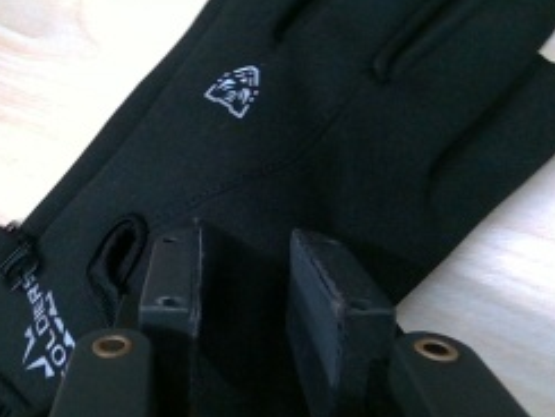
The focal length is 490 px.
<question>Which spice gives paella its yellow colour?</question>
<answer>Saffron</answer>
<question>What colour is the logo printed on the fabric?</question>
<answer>White or pale grey</answer>
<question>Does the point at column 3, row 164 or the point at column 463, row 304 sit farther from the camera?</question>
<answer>As for the point at column 3, row 164 and the point at column 463, row 304, the farther away is the point at column 3, row 164.</answer>
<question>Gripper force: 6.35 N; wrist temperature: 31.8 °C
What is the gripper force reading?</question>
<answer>The gripper force is 6.35 N.</answer>
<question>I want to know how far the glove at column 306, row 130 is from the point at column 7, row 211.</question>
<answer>The 3D distance between the glove at column 306, row 130 and the point at column 7, row 211 comes to 11.4 cm.</answer>
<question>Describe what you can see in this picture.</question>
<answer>A black glove with pale printed markings lies on a light surface, with the dark jaws of a gripper in front of it.</answer>
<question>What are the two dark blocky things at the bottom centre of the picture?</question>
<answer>They look like the jaws of the gripper.</answer>
